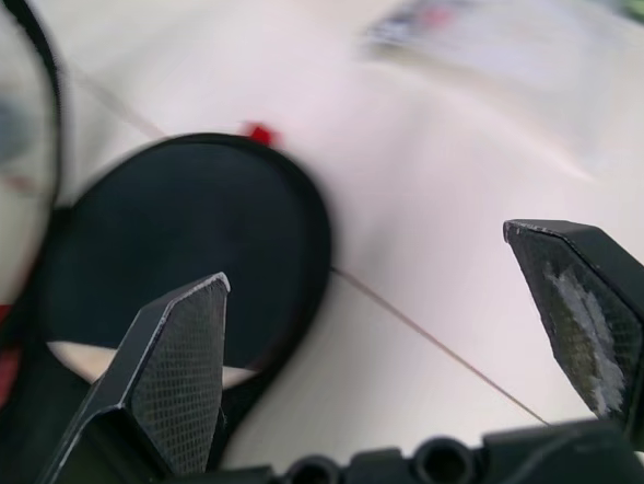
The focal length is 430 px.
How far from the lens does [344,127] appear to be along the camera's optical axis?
0.341 m

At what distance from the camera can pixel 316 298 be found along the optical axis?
0.271 meters

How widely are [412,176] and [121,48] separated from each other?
0.817 ft

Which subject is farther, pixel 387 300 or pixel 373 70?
pixel 373 70

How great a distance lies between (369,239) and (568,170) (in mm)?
190

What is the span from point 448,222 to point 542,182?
0.315 feet

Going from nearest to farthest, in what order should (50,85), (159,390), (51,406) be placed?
(159,390)
(51,406)
(50,85)

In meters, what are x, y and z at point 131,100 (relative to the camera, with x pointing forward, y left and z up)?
(0.318, 0.140, 0.104)

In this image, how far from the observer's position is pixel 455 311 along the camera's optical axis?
0.942 ft

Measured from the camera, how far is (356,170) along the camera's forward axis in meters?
0.323

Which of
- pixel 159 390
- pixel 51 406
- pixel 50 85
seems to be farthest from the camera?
pixel 50 85

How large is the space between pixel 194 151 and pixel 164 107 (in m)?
0.053

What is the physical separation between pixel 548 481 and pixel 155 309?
67 mm

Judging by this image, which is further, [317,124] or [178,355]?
[317,124]

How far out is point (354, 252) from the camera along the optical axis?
292 mm

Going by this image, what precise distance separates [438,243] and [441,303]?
1.79 inches

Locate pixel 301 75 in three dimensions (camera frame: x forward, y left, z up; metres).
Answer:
(0.359, 0.017, 0.139)

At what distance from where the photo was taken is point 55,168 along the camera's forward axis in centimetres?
27.8

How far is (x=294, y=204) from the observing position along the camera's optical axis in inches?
11.60

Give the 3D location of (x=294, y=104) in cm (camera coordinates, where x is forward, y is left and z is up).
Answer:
(34.3, 2.1, 10.9)

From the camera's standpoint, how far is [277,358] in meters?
0.250

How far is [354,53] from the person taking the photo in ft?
1.256

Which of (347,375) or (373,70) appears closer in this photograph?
(347,375)
